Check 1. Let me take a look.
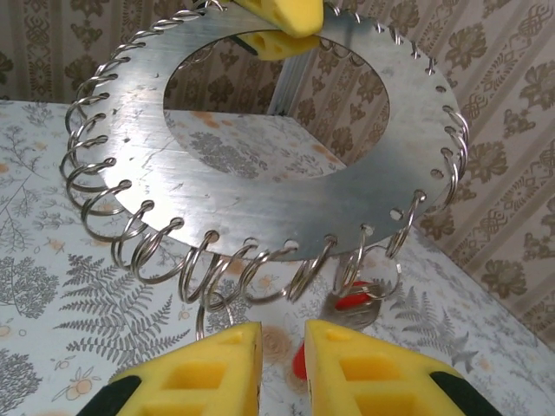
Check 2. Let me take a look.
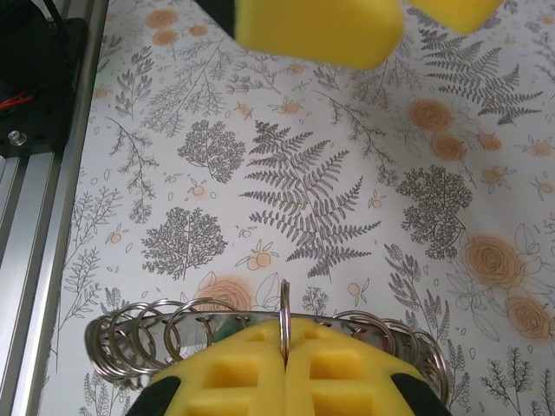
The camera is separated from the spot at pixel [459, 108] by 320 mm.
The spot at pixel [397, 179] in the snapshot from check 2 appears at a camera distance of 279 mm.
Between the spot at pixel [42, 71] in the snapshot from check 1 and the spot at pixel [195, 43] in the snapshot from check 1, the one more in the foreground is the spot at pixel [195, 43] in the snapshot from check 1.
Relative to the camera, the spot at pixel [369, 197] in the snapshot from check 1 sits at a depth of 103 mm.
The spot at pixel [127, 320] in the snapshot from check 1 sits 308 mm from the camera.
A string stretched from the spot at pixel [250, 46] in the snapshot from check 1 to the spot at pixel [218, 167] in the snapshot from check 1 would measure 395 mm.
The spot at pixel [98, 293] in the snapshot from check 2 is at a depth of 235 mm.
